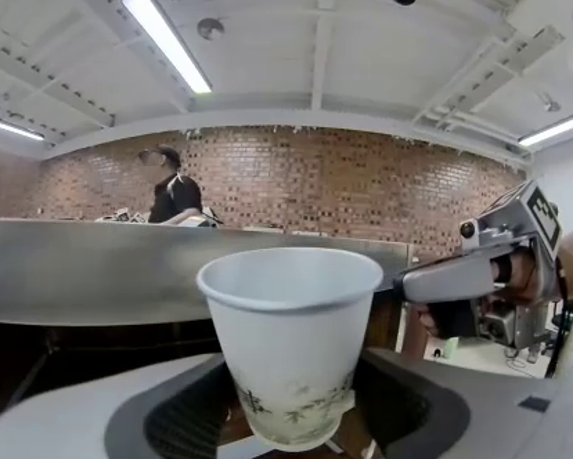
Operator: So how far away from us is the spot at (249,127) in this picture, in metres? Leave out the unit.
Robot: 2.28
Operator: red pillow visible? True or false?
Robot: false
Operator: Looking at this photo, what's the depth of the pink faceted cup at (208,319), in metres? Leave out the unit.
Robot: pink faceted cup not found
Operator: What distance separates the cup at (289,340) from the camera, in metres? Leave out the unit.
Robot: 0.07
